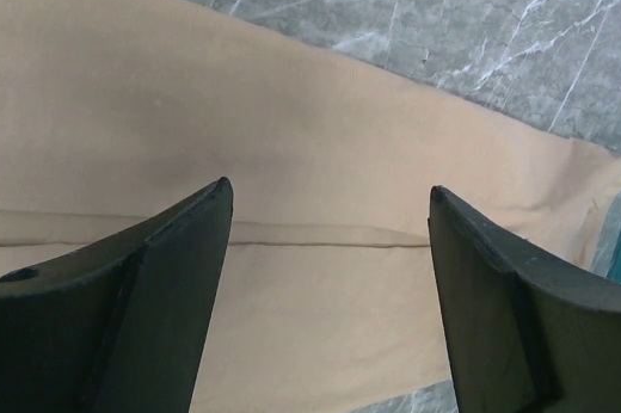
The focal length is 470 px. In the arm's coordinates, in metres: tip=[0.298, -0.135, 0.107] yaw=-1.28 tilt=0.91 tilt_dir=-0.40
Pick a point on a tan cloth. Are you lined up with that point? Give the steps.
Tan cloth: at (117, 94)
Where the gripper would land if lowered vertically: (211, 140)
Error right in the image ≈ -0.039 m
Error up in the image ≈ 0.025 m
Image right, in the arm's axes = (cos(yaw), sin(yaw)) = (cos(-1.28), sin(-1.28)) = (0.287, -0.958)
Image up, in the arm's axes = (-sin(yaw), cos(yaw)) = (0.958, 0.287)
Move = error right × image right + error up × image up = -0.039 × (0.287, -0.958) + 0.025 × (0.958, 0.287) = (0.013, 0.045) m
Target = tip + move = (0.298, -0.135) + (0.013, 0.045) = (0.311, -0.090) m
Length of the move = √(0.013² + 0.045²) = 0.047 m
Lined up (within 0.02 m)? 0.047 ≥ 0.02, so no
